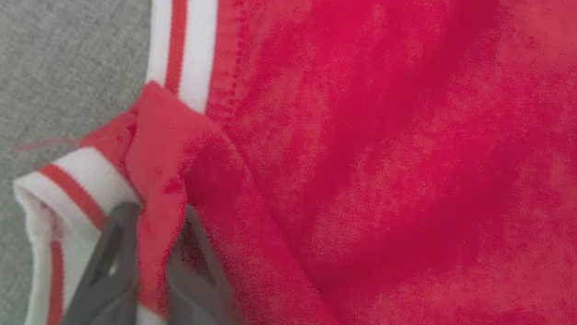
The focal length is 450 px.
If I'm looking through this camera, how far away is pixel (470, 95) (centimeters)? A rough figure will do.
11 cm
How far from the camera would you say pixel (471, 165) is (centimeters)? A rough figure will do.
11 cm
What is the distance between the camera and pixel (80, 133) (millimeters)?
90 mm
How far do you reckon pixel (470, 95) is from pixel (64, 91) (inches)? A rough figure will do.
3 in
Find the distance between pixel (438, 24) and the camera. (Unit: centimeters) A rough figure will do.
11 cm
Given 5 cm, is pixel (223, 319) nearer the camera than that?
nope
